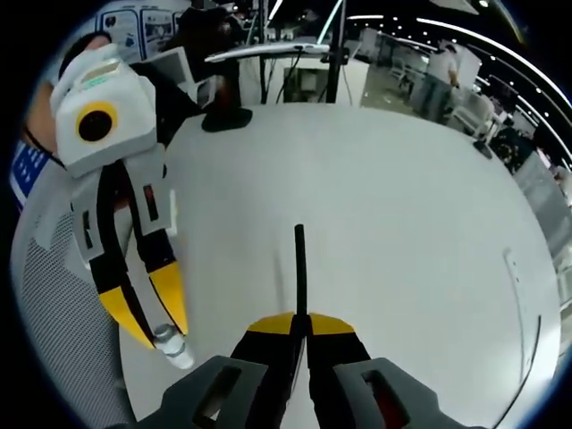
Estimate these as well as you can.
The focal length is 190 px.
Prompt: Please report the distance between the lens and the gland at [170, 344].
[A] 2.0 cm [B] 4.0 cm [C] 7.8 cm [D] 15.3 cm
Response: [C]

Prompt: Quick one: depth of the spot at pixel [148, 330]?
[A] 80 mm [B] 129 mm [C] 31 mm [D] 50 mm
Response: [A]

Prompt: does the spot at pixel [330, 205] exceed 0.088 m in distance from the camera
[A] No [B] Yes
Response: [B]

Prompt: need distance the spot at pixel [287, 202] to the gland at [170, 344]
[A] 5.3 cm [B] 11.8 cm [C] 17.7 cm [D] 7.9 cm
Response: [C]

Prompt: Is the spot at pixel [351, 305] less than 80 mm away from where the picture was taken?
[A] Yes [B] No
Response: [B]

